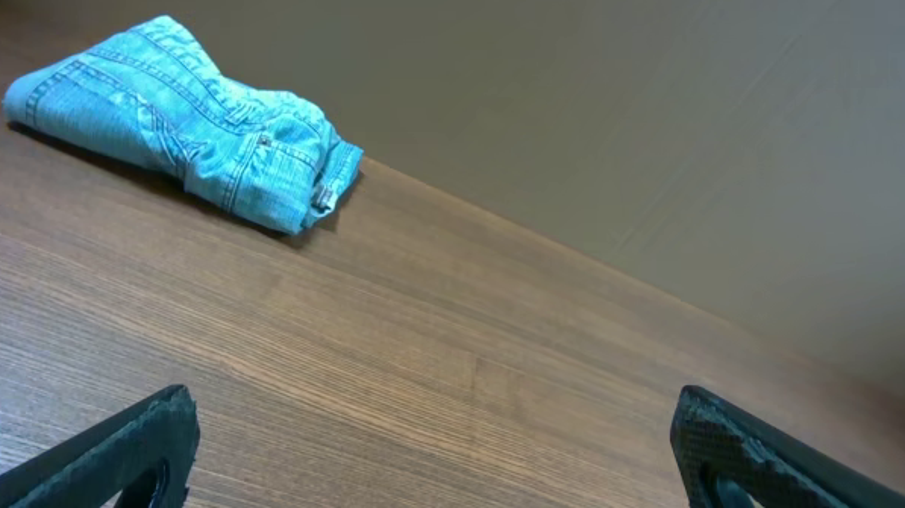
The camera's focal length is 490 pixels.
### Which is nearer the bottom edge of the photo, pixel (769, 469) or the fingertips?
Pixel (769, 469).

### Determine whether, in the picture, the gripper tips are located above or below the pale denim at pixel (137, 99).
Below.

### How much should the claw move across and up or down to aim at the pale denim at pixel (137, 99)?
0.233m left and 0.001m up.

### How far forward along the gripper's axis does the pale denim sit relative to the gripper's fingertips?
0.312m.

